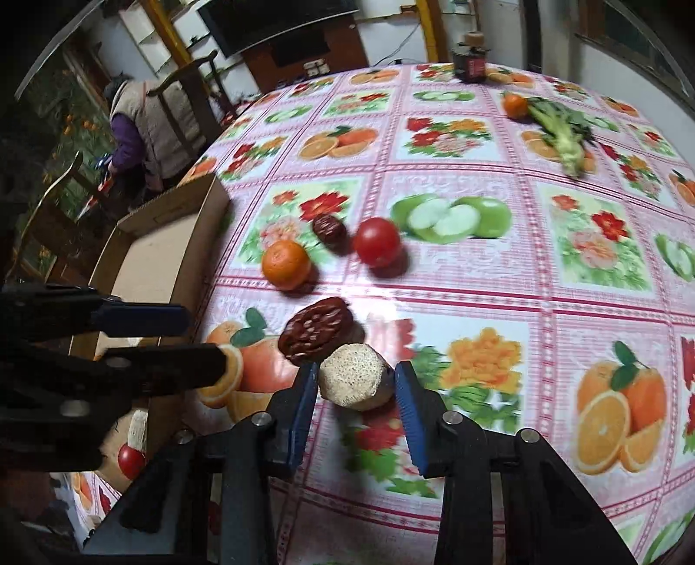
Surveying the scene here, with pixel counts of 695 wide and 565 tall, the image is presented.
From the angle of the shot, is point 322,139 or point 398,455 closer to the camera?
point 398,455

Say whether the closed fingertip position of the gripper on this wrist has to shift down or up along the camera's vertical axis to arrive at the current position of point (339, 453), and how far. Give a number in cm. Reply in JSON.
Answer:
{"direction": "down", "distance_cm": 4.4}

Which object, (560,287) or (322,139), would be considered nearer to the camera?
(560,287)

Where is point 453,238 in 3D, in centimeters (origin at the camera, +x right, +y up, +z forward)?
(6.5, 4.0, 16.4)

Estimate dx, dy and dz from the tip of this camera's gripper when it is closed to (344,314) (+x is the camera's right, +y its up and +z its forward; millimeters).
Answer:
(-6, 29, 10)

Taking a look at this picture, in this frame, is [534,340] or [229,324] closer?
[534,340]

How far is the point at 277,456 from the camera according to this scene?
0.221ft

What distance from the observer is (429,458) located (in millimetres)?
65

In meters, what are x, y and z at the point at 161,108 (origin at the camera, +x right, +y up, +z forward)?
(-0.838, 0.825, 0.704)

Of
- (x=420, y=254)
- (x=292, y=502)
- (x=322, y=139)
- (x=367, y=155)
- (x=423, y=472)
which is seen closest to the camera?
(x=423, y=472)

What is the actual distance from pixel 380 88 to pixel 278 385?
1.412 ft

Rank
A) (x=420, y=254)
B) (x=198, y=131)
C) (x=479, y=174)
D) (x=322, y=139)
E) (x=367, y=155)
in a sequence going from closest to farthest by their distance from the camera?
(x=420, y=254) → (x=479, y=174) → (x=367, y=155) → (x=322, y=139) → (x=198, y=131)

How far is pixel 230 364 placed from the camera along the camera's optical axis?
0.165 m

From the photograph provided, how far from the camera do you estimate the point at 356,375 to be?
0.115 metres

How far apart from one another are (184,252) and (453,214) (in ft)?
0.678

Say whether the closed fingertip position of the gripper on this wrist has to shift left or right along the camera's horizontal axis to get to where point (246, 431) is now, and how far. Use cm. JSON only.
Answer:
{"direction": "left", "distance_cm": 3.4}

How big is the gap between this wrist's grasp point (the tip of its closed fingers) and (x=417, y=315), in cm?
4.7

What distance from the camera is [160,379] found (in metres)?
0.073

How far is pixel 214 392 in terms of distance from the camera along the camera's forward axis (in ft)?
0.519

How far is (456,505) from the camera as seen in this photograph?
4.5cm

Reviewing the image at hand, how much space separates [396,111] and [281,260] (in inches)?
10.09

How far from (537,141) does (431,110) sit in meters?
0.133

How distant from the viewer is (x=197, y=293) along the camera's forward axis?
0.199m

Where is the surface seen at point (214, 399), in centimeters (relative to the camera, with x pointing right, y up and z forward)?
(-9.5, -6.9, 15.6)

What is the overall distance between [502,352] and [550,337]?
3.2cm

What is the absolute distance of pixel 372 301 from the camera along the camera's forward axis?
159 mm
